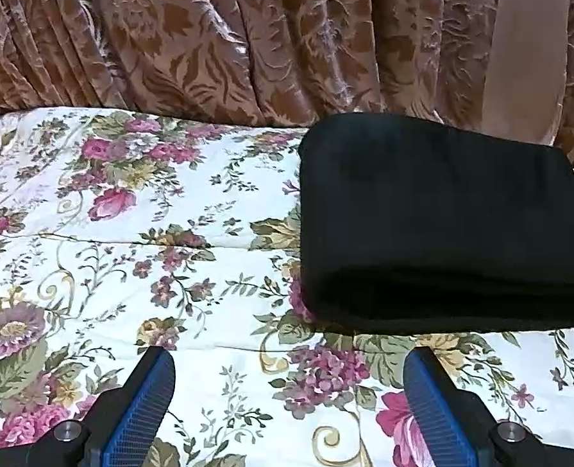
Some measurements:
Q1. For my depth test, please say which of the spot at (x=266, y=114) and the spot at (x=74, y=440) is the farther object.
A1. spot at (x=266, y=114)

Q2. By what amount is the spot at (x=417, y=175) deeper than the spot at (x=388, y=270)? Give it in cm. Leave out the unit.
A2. 8.8

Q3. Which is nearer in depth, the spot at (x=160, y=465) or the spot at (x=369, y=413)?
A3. spot at (x=160, y=465)

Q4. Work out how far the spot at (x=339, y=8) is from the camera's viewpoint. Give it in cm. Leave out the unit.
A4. 44.7

